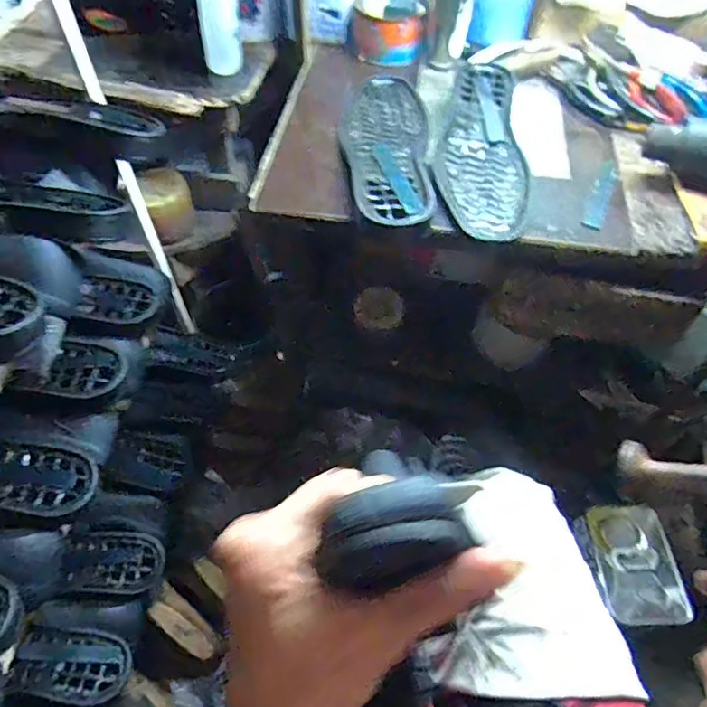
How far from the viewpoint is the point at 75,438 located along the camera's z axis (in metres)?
0.604

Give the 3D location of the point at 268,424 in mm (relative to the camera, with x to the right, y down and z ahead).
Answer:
(-167, 140, 1036)

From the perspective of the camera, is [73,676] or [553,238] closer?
[553,238]

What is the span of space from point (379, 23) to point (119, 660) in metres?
0.904

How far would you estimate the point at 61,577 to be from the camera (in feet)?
2.298

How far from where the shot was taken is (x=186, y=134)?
0.859 meters

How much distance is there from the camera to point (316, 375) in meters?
1.042

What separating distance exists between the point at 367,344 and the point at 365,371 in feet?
0.178

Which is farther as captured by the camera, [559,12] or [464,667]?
[559,12]

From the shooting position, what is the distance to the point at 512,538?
50.2 centimetres

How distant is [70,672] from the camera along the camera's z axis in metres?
0.643

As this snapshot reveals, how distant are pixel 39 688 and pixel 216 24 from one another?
854 mm

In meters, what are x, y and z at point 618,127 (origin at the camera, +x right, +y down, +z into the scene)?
(0.328, -0.280, 0.650)

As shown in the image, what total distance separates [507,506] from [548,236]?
278mm

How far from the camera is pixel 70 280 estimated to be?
1.642 ft

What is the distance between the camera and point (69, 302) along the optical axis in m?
0.495

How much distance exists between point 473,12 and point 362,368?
23.78 inches

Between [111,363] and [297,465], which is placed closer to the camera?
[111,363]

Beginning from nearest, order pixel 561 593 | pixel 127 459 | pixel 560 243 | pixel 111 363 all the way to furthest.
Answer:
pixel 561 593 < pixel 560 243 < pixel 111 363 < pixel 127 459

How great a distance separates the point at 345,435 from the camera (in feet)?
3.434

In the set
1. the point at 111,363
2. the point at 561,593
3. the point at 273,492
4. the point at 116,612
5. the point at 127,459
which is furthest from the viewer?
the point at 273,492

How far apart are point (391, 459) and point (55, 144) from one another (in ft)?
2.483

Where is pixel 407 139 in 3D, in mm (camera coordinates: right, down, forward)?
(63, -249, 612)
